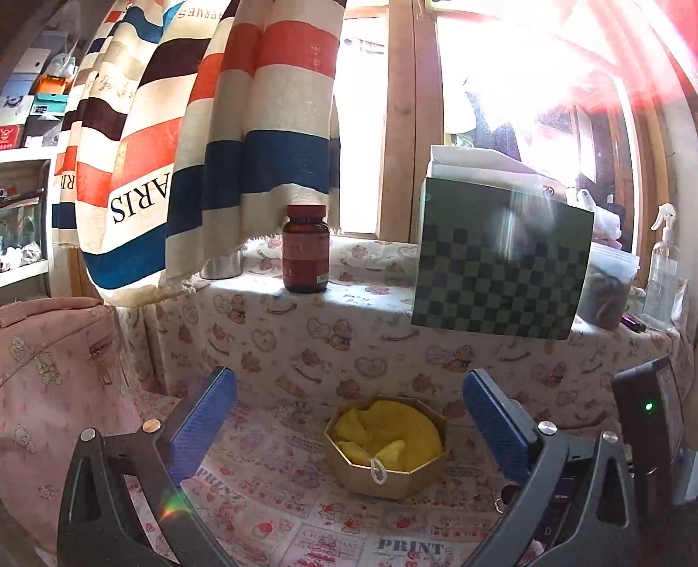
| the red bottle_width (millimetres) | 53 |
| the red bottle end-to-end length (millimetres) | 101 |
